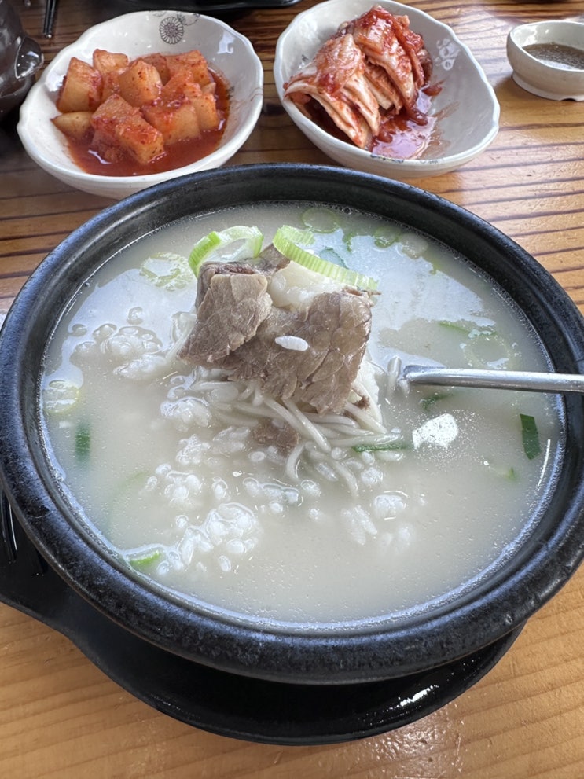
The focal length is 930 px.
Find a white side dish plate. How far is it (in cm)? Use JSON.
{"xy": [142, 44], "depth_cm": 46.4}
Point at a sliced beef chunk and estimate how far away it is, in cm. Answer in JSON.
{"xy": [269, 329], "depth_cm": 28.1}
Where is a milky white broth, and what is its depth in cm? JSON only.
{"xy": [325, 499], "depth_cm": 27.5}
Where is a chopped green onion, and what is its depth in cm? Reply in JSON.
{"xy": [313, 261], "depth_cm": 28.3}
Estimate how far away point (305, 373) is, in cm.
27.8
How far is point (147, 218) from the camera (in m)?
0.319
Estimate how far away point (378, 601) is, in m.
0.256
